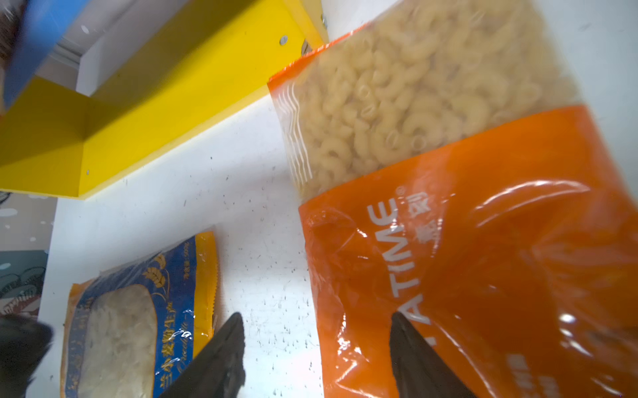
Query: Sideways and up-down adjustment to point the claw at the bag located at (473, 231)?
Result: 7.6 centimetres right and 2.4 centimetres up to line up with the bag located at (473, 231).
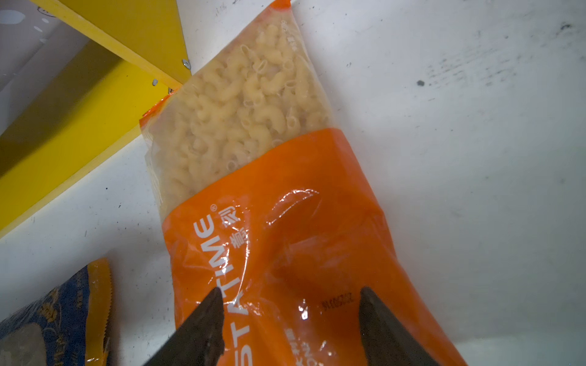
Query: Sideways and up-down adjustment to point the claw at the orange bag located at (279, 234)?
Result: 0.8 centimetres left and 0.7 centimetres up to line up with the orange bag located at (279, 234).
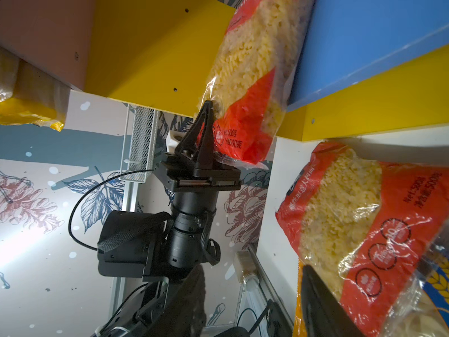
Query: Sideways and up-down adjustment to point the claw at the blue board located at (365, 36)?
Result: 7.1 centimetres right and 10.3 centimetres up to line up with the blue board located at (365, 36).
